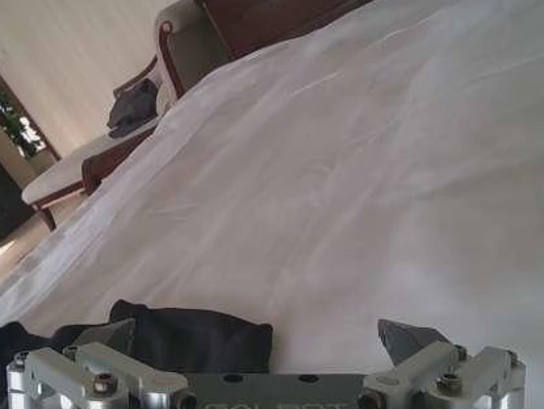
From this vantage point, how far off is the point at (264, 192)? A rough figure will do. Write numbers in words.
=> fifty centimetres
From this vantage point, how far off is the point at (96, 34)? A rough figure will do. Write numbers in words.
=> three hundred sixty-seven centimetres
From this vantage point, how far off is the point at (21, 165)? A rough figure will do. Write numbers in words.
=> four hundred ninety-seven centimetres
